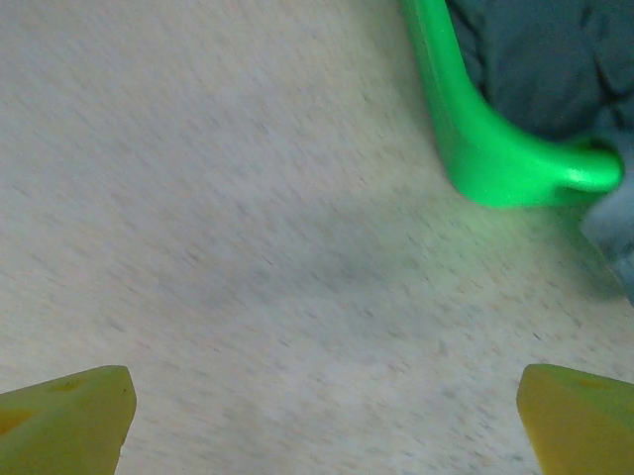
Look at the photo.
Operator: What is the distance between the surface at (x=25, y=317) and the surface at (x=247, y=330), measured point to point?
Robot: roughly 13.0 cm
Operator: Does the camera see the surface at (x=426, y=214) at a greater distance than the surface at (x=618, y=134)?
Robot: yes
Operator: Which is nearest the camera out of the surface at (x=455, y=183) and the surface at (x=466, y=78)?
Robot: the surface at (x=466, y=78)
